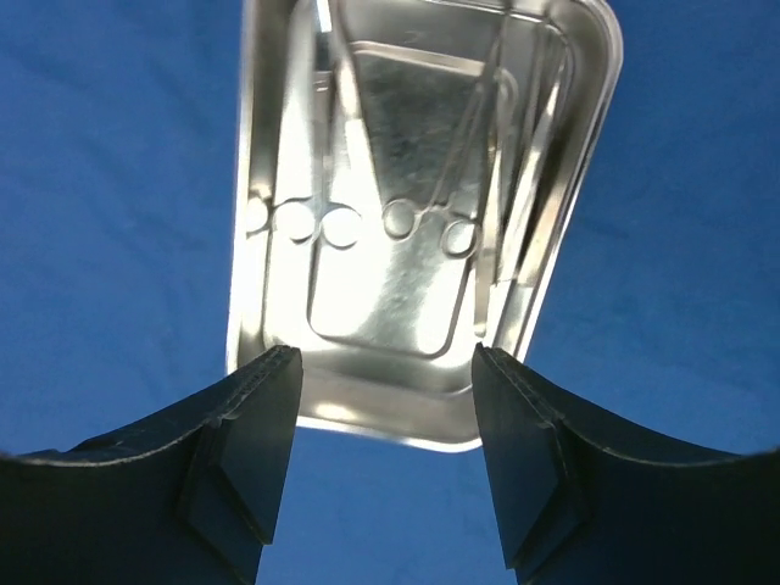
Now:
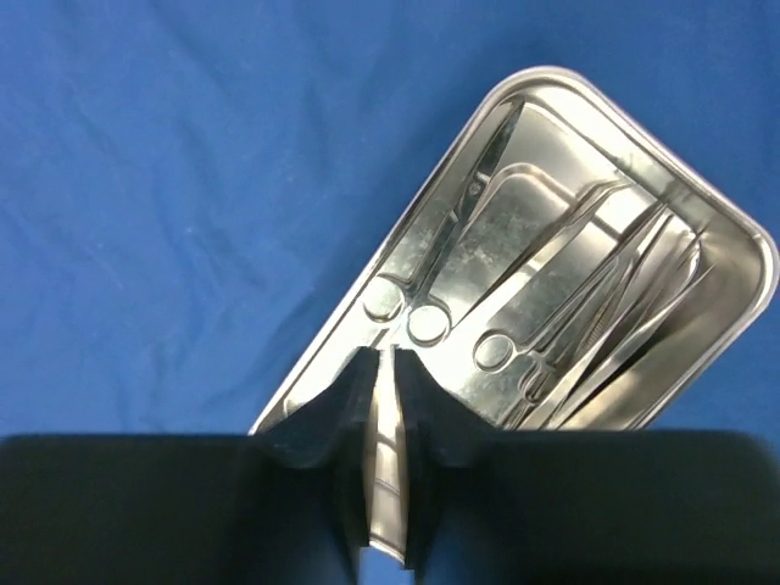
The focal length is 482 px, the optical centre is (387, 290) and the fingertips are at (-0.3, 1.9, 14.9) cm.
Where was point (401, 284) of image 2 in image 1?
[306, 202]
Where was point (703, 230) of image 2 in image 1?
[549, 12]
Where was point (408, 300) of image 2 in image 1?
[315, 212]
